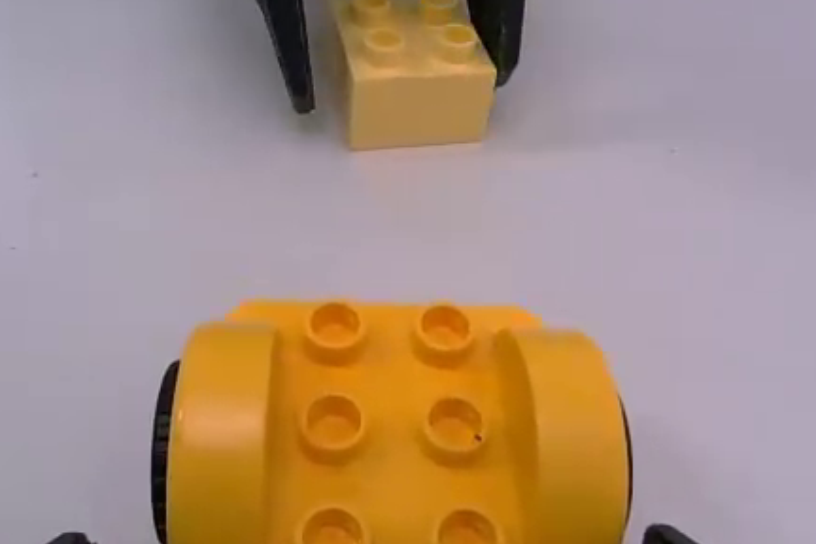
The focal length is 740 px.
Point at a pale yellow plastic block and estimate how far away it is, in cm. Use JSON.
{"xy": [418, 65], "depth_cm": 16.2}
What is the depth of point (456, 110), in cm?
16.8
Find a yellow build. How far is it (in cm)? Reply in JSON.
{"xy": [401, 478], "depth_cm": 8.9}
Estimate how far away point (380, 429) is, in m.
0.09
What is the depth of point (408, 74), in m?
0.16
